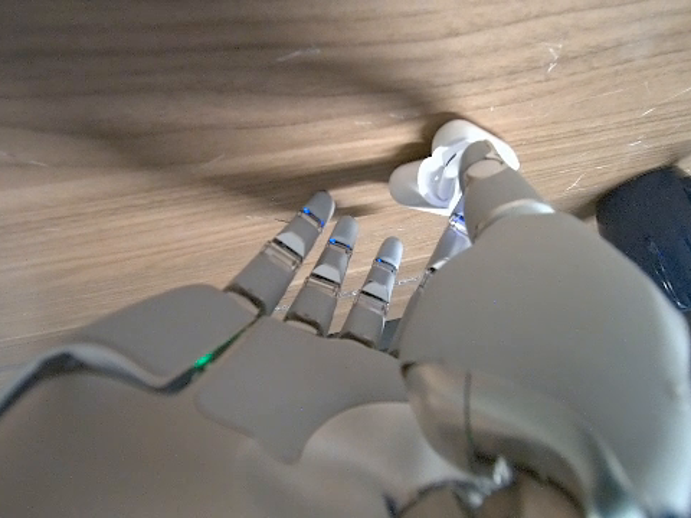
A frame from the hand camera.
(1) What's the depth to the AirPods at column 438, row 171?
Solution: 14.7 cm
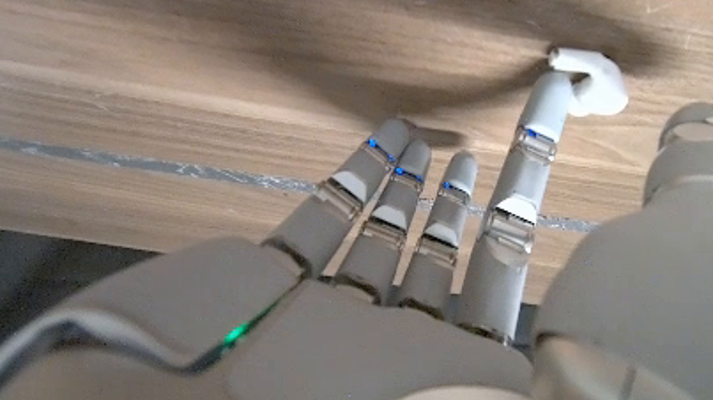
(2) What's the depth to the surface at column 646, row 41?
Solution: 11.9 cm
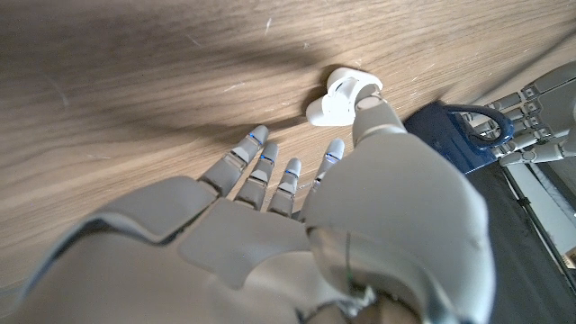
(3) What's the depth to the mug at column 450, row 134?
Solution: 28.4 cm
